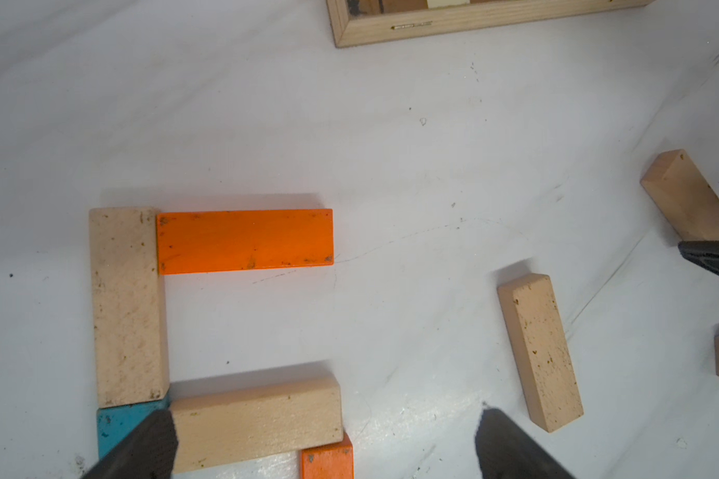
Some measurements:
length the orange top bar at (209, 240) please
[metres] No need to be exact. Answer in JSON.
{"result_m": 0.09}

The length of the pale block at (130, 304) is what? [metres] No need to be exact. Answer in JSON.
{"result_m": 0.09}

